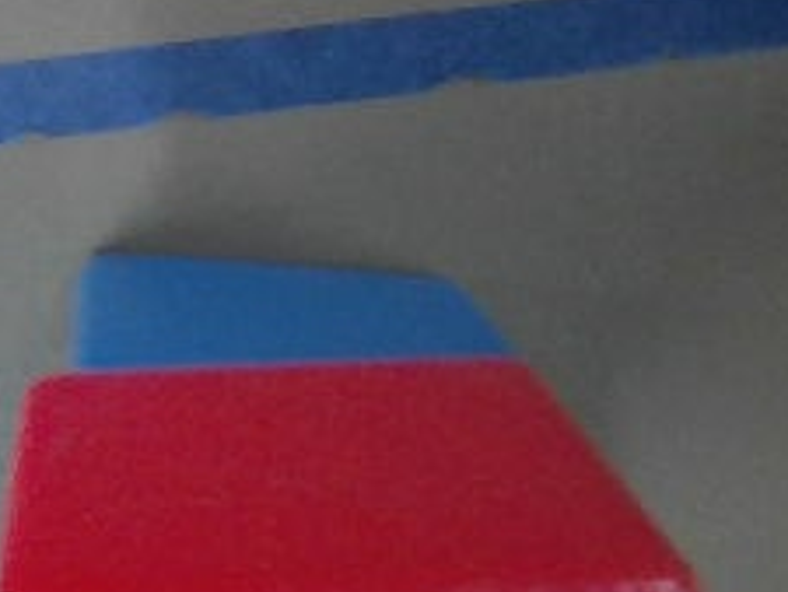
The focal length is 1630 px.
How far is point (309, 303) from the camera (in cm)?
19.1
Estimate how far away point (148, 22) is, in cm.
20.0
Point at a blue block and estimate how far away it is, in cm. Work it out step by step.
Location: (148, 313)
Endpoints: (78, 313), (481, 313)
Apparent span = 481 − 78 = 403 px
Physical span ≈ 4.9 cm
Distance = focal length × physical span ÷ apparent span = 1630 × 4.9 ÷ 403 = 19.8 cm
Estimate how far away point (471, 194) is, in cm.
20.6
